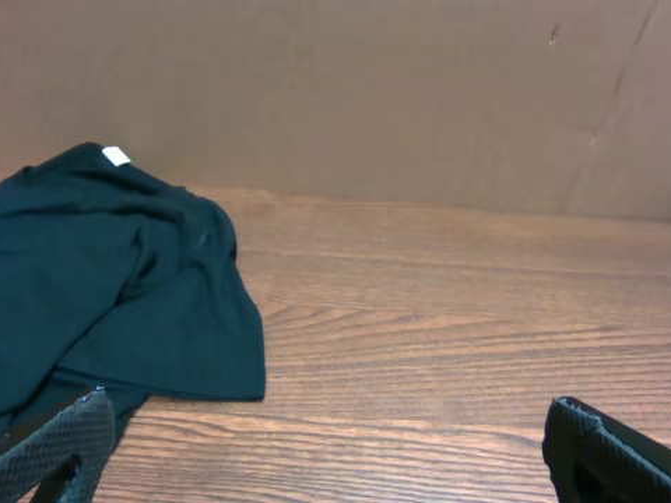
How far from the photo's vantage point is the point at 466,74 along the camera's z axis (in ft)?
1.74

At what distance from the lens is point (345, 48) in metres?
0.51

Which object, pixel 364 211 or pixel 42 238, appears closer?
pixel 42 238

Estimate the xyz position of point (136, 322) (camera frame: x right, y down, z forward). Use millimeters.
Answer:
(-148, 53, 336)

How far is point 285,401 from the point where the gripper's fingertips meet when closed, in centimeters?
22.8

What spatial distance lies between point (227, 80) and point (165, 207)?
0.577ft

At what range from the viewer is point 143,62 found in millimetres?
518

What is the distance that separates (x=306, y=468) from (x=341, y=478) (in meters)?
0.02

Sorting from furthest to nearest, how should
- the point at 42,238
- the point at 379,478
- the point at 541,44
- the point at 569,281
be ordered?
the point at 541,44 > the point at 569,281 > the point at 42,238 > the point at 379,478

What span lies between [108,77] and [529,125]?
0.51 metres

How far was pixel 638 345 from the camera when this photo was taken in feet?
1.30

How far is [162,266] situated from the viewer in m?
0.41

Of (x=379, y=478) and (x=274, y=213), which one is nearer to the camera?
(x=379, y=478)

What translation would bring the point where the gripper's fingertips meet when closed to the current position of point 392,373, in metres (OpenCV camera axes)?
(0.044, 0.058, 0.248)

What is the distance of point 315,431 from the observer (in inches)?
11.49

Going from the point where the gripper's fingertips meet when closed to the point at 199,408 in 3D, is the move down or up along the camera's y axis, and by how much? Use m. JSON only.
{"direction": "down", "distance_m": 0.070}

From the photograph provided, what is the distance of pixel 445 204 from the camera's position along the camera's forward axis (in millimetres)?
631

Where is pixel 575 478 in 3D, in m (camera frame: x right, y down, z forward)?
(0.045, 0.042, 0.084)

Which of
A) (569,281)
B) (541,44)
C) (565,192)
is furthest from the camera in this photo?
(565,192)

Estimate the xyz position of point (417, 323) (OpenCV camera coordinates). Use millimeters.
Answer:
(71, 63, 398)

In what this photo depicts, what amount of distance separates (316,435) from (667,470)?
0.25 m

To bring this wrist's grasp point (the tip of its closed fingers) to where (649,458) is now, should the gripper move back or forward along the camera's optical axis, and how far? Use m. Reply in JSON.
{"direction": "back", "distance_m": 0.029}

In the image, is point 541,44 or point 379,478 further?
point 541,44

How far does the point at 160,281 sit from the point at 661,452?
0.38 m

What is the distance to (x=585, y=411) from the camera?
0.08 meters

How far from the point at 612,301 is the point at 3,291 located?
541 mm

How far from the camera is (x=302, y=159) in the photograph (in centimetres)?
59.2
